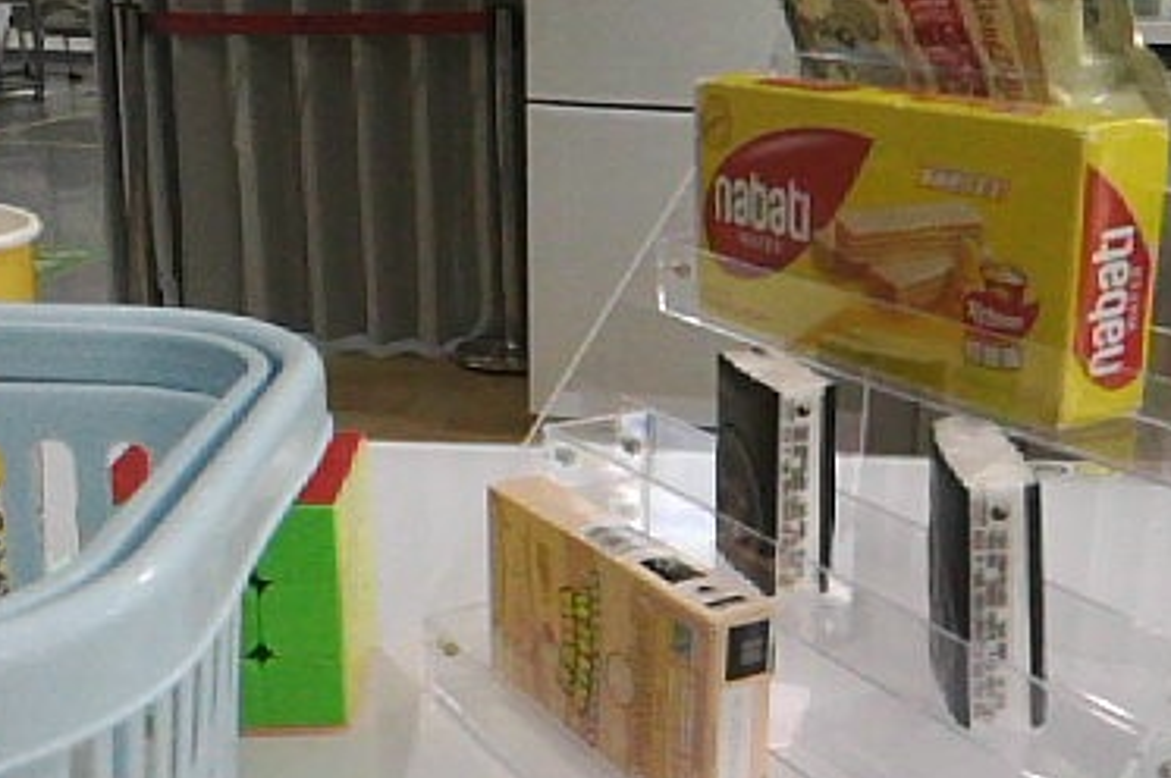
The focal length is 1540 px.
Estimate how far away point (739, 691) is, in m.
0.48
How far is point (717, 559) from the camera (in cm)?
53.9
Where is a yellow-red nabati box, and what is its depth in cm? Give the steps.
Pixel: (955, 246)
Edge pixels: (907, 381), (937, 97)
Span in the image = √((937 - 907)² + (381 - 97)²) = 286 px
Physical span ≈ 9.3 cm
Depth = focal length × physical span / span in the image = 1540 × 9.3 / 286 = 50.1 cm
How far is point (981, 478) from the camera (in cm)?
41.3
